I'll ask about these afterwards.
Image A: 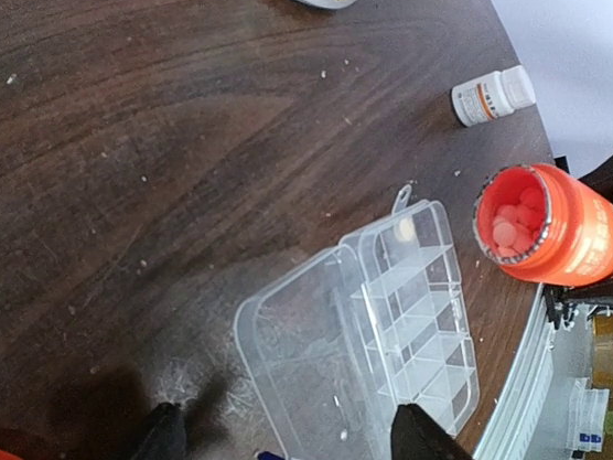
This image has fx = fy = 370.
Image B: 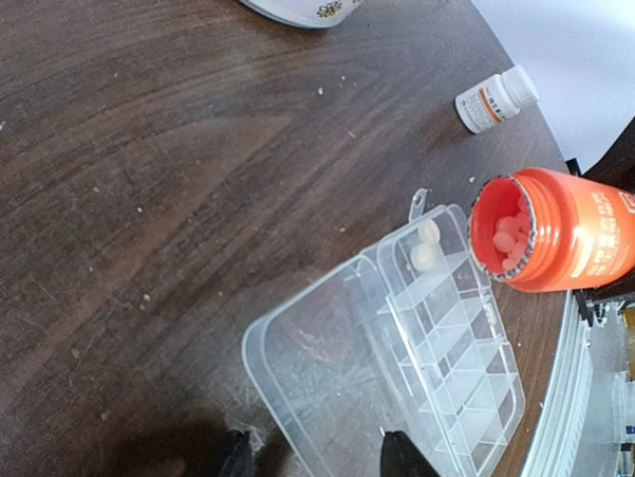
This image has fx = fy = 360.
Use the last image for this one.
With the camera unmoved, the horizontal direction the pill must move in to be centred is left.
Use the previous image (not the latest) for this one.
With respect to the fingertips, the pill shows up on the right side of the frame.
